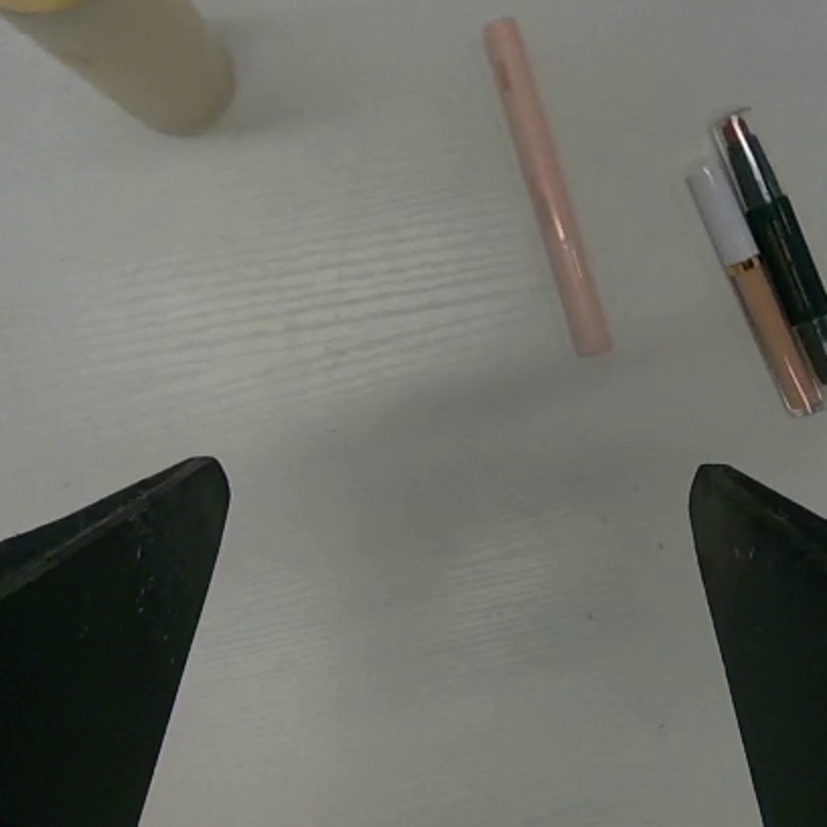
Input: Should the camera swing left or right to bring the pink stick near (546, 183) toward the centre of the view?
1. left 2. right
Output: 2
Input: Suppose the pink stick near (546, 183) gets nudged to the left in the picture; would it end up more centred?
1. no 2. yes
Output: 2
